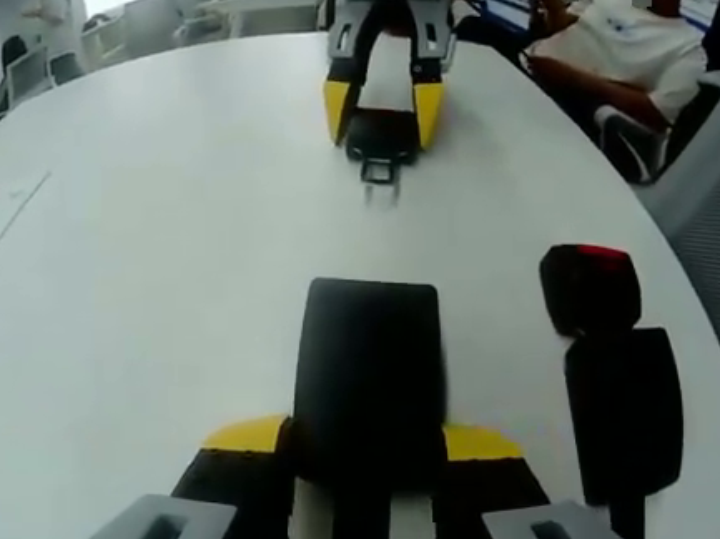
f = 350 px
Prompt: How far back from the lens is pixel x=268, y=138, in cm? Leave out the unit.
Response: 26.6

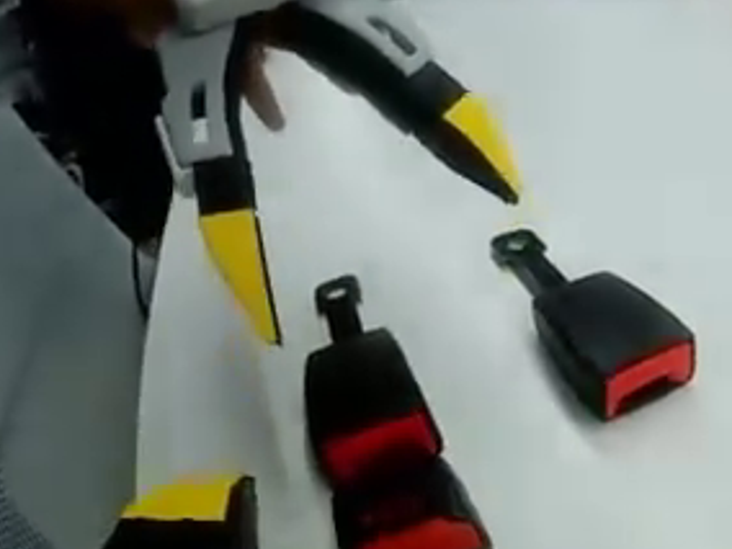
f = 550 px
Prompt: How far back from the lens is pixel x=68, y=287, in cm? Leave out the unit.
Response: 35.9

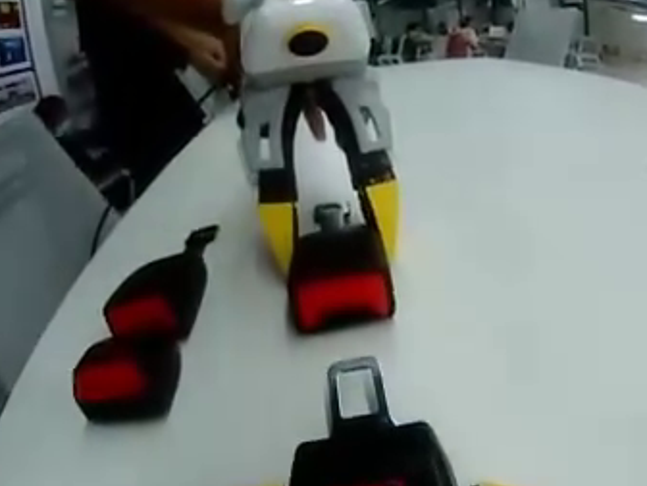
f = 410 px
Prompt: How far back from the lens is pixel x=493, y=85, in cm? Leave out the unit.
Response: 86.8

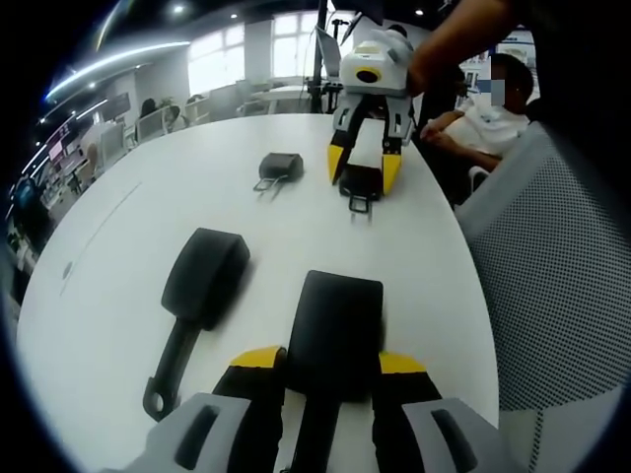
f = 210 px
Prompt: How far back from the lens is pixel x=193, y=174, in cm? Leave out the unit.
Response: 28.8

